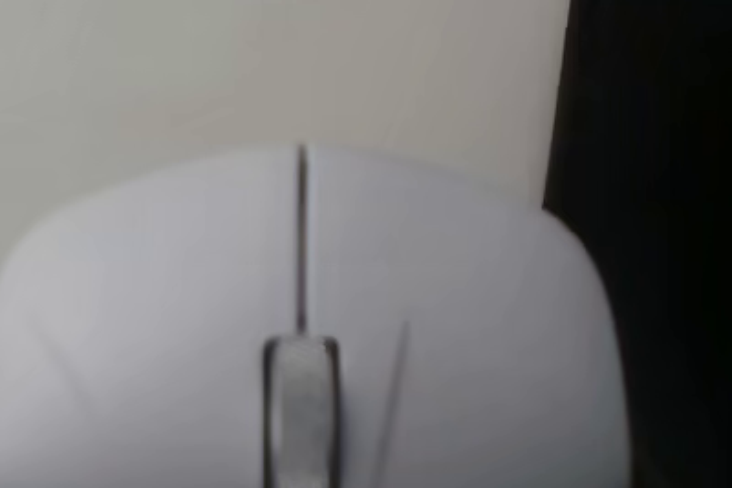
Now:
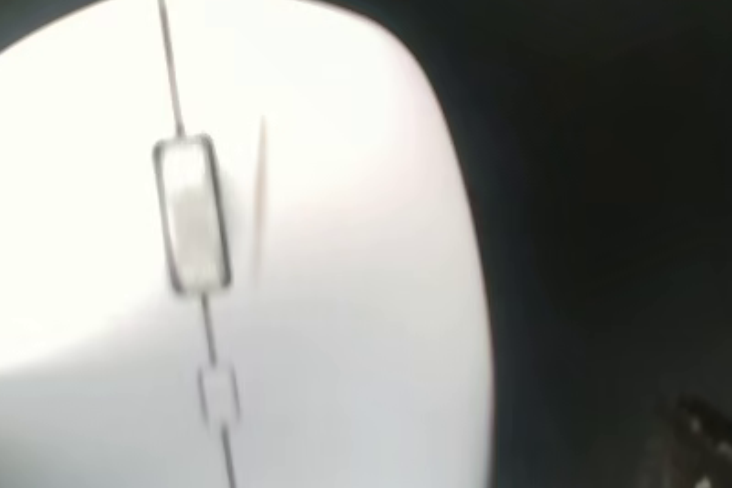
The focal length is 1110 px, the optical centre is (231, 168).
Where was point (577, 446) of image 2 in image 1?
out of view
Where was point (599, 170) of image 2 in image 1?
out of view
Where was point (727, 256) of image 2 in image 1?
out of view
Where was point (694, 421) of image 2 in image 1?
on the gripper
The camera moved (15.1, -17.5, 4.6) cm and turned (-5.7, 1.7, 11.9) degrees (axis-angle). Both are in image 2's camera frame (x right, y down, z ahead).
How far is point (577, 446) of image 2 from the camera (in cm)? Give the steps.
Match in image 1: out of view, so can't triangulate
Depth ≈ 15.6 cm
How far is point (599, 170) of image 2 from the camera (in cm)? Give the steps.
Match in image 1: out of view, so can't triangulate
Depth ≈ 14.4 cm
